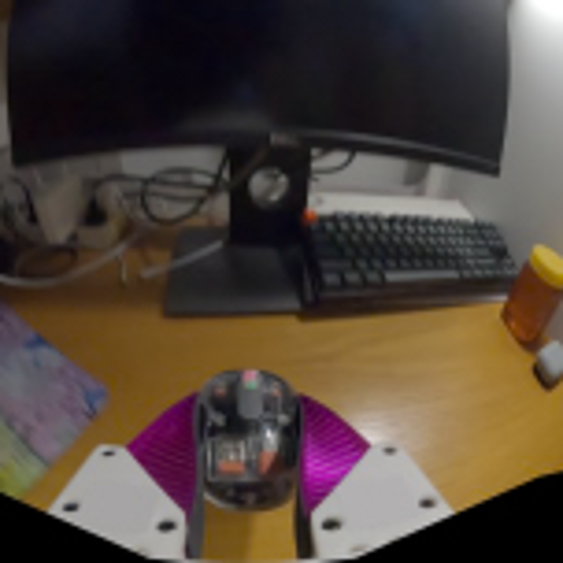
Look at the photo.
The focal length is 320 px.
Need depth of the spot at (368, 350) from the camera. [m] Somewhere near 0.334 m.
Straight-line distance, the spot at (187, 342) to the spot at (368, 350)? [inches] Best guess: 7.5 in.
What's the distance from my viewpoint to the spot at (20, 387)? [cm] It's 23.2 cm away.
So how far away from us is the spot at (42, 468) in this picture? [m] 0.177 m or so.
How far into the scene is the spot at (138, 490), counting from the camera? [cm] Approximately 7.3 cm.
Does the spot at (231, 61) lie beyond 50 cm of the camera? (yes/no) No
